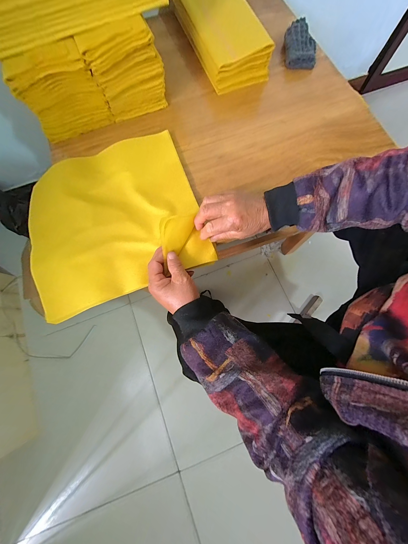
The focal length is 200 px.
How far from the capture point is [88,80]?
1.150 ft

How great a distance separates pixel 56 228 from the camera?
0.34 m

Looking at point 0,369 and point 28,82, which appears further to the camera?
point 0,369

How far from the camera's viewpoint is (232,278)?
0.81 m

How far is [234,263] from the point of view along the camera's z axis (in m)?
0.83

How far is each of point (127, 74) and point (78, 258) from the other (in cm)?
34.9

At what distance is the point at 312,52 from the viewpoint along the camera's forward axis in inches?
16.95

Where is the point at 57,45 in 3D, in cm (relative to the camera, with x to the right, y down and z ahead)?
(-24.7, -38.1, 32.9)

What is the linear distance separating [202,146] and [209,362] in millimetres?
409

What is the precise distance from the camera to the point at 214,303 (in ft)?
2.02

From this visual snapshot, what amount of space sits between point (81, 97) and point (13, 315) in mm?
802

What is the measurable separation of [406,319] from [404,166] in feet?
0.60

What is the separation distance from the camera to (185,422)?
2.268 feet

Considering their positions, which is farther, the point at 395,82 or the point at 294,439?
the point at 395,82

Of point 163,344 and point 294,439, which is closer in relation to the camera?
point 294,439

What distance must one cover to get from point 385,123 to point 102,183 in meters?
1.77

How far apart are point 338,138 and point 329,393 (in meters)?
0.47

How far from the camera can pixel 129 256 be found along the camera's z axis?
0.34 m

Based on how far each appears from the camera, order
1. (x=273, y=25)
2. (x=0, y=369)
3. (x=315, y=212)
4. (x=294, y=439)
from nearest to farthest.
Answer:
(x=294, y=439)
(x=315, y=212)
(x=273, y=25)
(x=0, y=369)

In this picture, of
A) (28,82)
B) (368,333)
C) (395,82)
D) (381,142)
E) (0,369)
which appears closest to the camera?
(368,333)

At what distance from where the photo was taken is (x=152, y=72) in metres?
0.37

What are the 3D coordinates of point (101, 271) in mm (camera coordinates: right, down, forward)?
(-173, -1, 332)

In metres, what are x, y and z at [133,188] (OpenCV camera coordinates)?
(-0.133, -0.157, 0.369)
